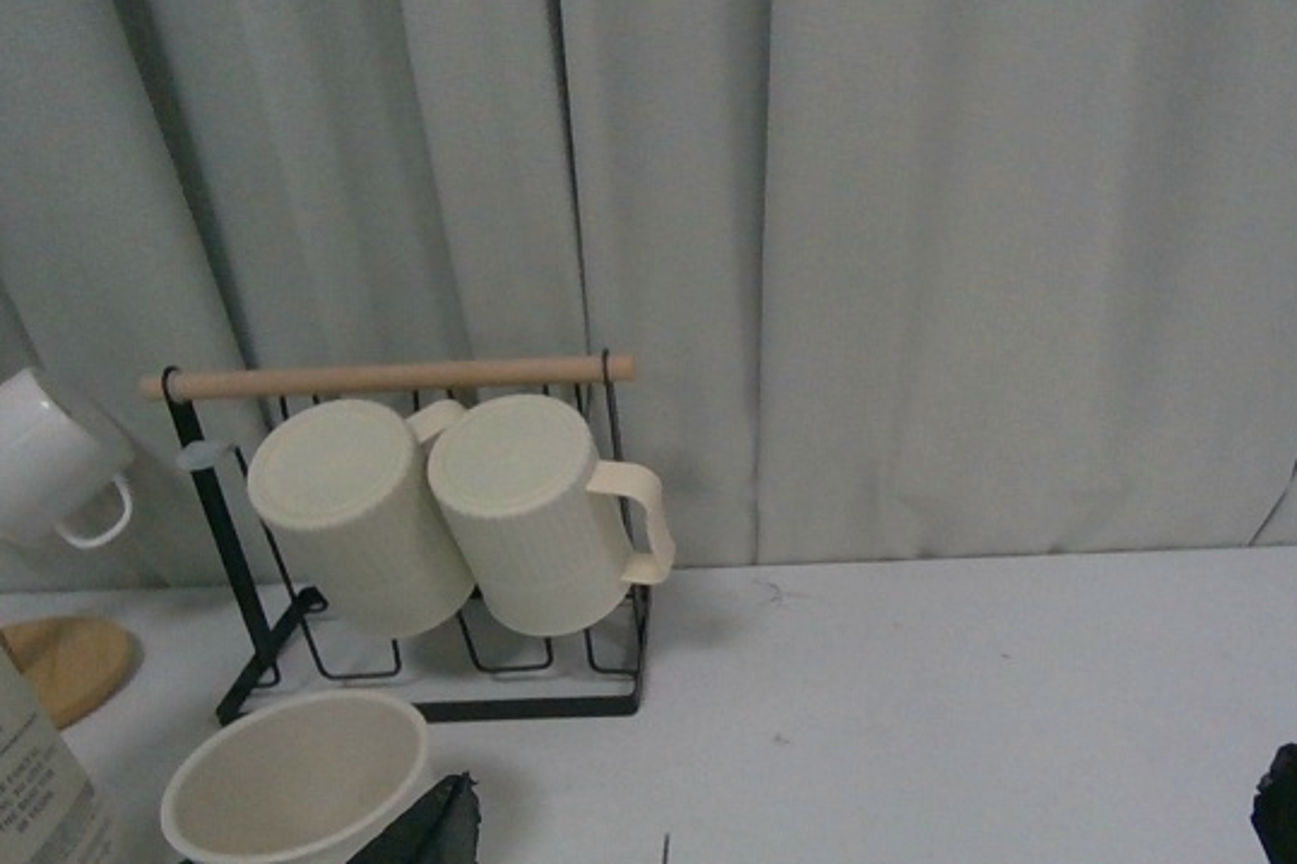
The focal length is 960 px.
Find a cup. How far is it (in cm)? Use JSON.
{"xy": [54, 451], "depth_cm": 47.9}
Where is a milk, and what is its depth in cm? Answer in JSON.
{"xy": [46, 829], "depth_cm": 32.7}
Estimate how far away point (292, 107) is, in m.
0.444
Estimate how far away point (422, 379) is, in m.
0.476
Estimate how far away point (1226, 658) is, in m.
0.543
